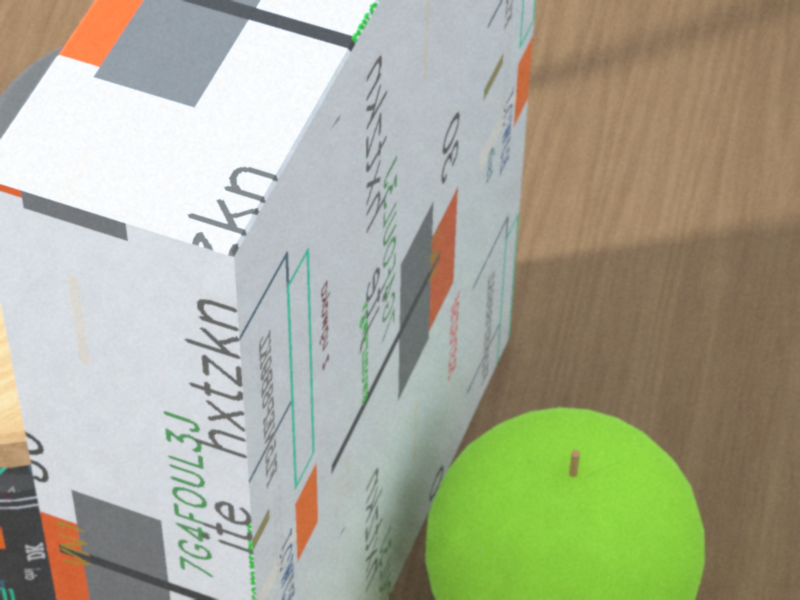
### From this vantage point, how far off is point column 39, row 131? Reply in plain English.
It's roughly 0.504 m from the lens.

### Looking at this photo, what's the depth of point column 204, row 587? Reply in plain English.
About 0.592 m from the camera.

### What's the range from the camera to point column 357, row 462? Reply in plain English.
Around 0.648 m.

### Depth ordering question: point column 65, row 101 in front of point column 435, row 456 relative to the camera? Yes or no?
yes

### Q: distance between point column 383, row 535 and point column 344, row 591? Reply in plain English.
Close to 0.033 m.

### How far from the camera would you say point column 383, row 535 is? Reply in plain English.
Approximately 0.710 m.

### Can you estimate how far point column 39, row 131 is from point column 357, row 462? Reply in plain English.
Straight line: 0.176 m.

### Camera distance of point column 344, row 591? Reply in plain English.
0.681 m or so.

